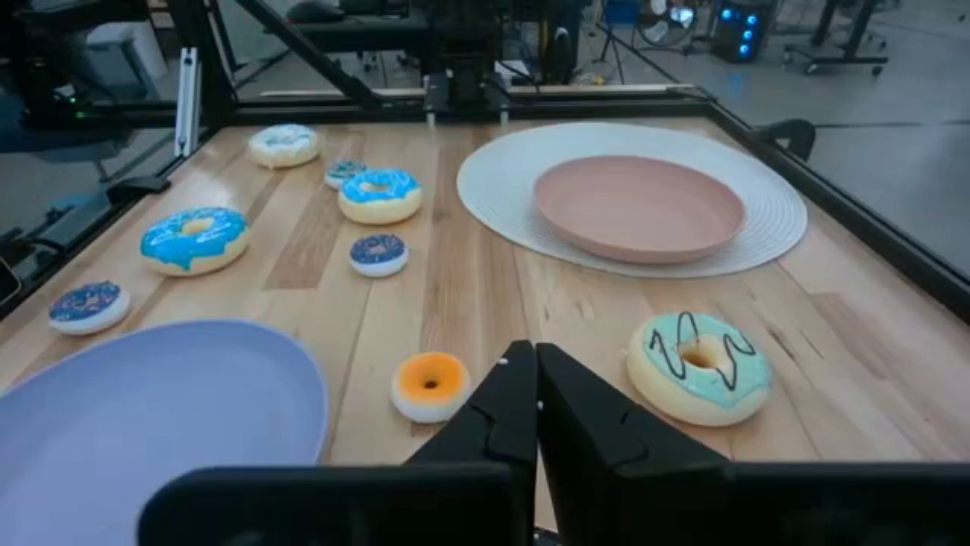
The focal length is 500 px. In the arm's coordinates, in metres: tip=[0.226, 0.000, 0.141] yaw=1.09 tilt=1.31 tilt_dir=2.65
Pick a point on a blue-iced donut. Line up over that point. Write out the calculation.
Blue-iced donut: at (379, 251)
Where the gripper would land: below the picture
Offset right in the picture ≈ -0.095 m
Offset up in the picture ≈ 0.272 m
Picture right, in the arm's axes = (cos(yaw), sin(yaw)) = (cos(1.09), sin(1.09)) = (0.462, 0.887)
Picture up, in the arm's axes = (-sin(yaw), cos(yaw)) = (-0.887, 0.462)
Move = offset right × picture right + offset up × picture up = -0.095 × (0.462, 0.887) + 0.272 × (-0.887, 0.462) = (-0.285, 0.041) m
New position = tip + move = (0.226, 0.000) + (-0.285, 0.041) = (-0.059, 0.041) m
Distance to move = √((-0.285)² + 0.041²) = 0.288 m
Lined up to begin with (within 0.02 m)? 0.288 ≥ 0.02, so no
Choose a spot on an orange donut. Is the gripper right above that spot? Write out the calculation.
Orange donut: at (432, 384)
Where the gripper would land: below the picture
Offset right in the picture ≈ -0.038 m
Offset up in the picture ≈ 0.128 m
Picture right, in the arm's axes = (cos(yaw), sin(yaw)) = (cos(1.09), sin(1.09)) = (0.462, 0.887)
Picture up, in the arm's axes = (-sin(yaw), cos(yaw)) = (-0.887, 0.462)
Move = offset right × picture right + offset up × picture up = -0.038 × (0.462, 0.887) + 0.128 × (-0.887, 0.462) = (-0.131, 0.025) m
New position = tip + move = (0.226, 0.000) + (-0.131, 0.025) = (0.095, 0.025) m
Distance to move = √((-0.131)² + 0.025²) = 0.133 m
Lined up (within 0.02 m)? 0.133 ≥ 0.02, so no
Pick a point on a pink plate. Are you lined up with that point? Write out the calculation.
Pink plate: at (634, 207)
Where the gripper would land: below the picture
Offset right in the picture ≈ 0.141 m
Offset up in the picture ≈ 0.359 m
Picture right, in the arm's axes = (cos(yaw), sin(yaw)) = (cos(1.09), sin(1.09)) = (0.462, 0.887)
Picture up, in the arm's axes = (-sin(yaw), cos(yaw)) = (-0.887, 0.462)
Move = offset right × picture right + offset up × picture up = 0.141 × (0.462, 0.887) + 0.359 × (-0.887, 0.462) = (-0.253, 0.291) m
New position = tip + move = (0.226, 0.000) + (-0.253, 0.291) = (-0.027, 0.291) m
Distance to move = √((-0.253)² + 0.291²) = 0.386 m
Lined up (within 0.02 m)? 0.386 ≥ 0.02, so no
